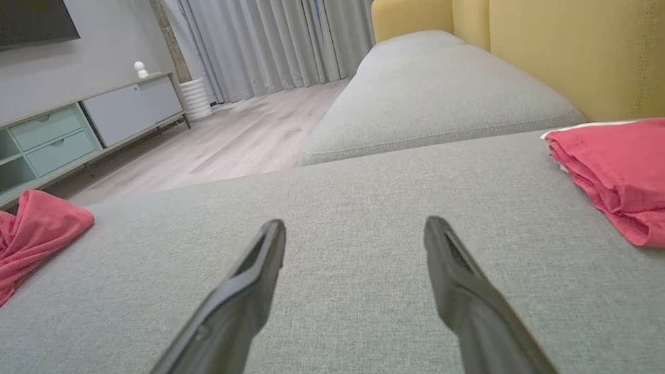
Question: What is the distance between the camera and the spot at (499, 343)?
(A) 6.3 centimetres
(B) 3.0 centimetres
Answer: A

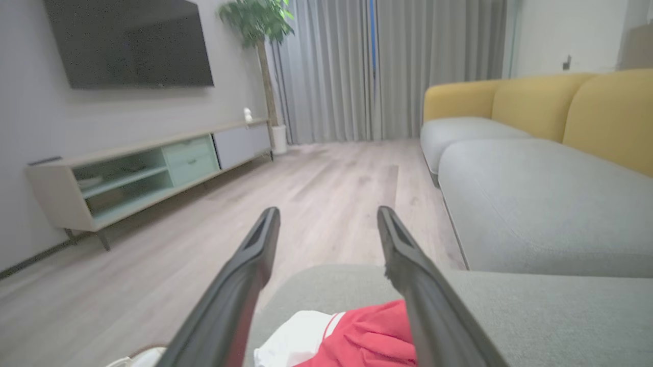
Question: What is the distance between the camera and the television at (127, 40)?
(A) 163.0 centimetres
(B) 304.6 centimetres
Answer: A

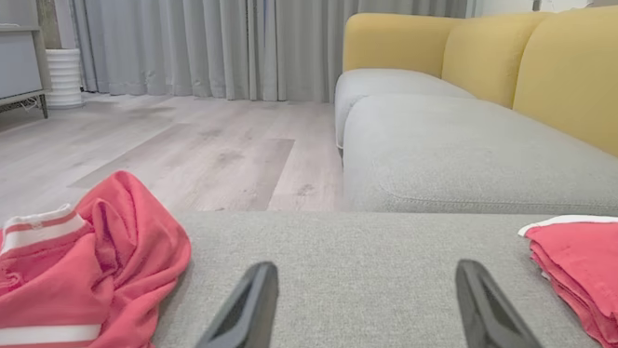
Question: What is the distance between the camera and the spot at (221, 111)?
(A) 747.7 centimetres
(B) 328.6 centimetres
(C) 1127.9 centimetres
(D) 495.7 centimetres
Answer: B

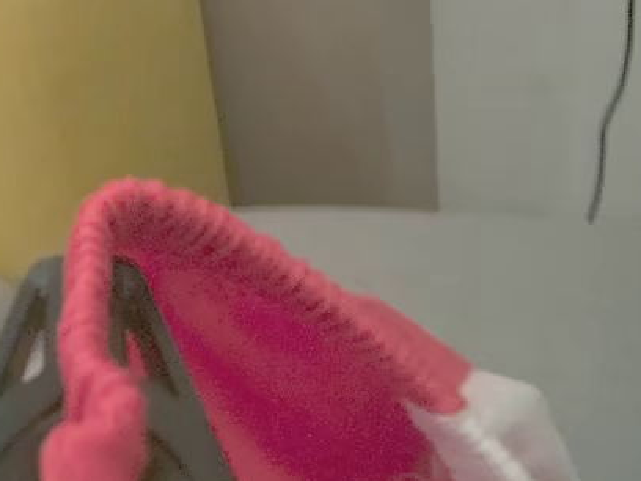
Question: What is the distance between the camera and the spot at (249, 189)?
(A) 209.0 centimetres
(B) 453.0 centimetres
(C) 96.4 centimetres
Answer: C

